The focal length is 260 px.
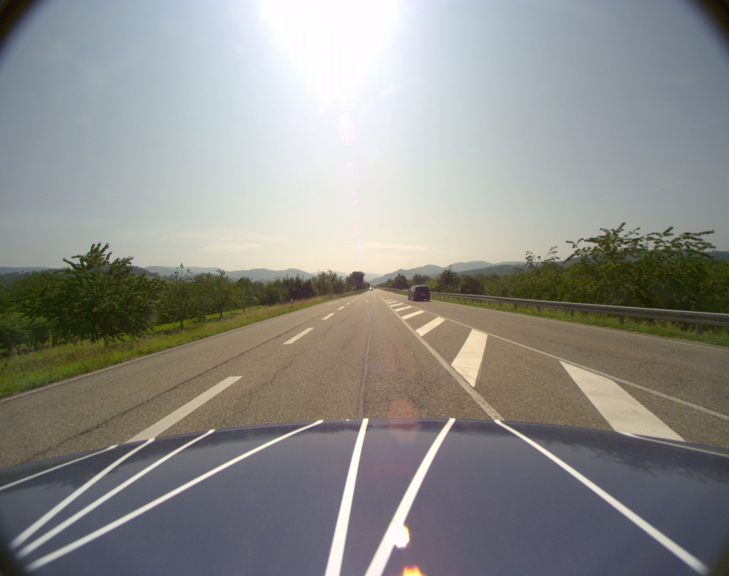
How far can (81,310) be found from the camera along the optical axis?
17.8 meters

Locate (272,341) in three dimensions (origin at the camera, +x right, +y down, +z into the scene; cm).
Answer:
(-317, 174, 872)

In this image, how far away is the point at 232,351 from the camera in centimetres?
770

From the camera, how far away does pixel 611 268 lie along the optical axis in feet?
51.8

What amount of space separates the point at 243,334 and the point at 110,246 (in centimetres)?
1872

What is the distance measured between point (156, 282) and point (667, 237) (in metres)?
33.8

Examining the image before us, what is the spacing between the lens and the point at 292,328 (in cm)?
1156

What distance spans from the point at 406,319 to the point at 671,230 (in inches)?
576

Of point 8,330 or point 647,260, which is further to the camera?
point 8,330

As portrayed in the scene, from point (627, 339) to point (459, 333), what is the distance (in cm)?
463

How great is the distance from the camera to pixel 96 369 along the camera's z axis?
618 cm

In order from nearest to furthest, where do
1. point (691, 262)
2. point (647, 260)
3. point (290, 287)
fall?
point (691, 262), point (647, 260), point (290, 287)

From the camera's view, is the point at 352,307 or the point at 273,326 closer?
the point at 273,326

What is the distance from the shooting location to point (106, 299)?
16845mm

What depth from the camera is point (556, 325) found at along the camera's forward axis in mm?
10130

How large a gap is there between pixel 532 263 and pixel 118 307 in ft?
109

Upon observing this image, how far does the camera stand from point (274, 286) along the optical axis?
64.4 m

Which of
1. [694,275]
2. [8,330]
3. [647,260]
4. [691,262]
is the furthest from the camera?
[8,330]

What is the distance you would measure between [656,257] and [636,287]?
2403 millimetres

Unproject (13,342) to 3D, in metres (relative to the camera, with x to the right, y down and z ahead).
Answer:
(-25.34, 3.69, 18.43)

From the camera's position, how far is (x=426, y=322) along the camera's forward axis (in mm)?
11699

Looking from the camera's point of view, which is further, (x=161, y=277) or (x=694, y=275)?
(x=161, y=277)

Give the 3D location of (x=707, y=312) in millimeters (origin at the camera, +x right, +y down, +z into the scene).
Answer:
(17947, 1105, 13452)
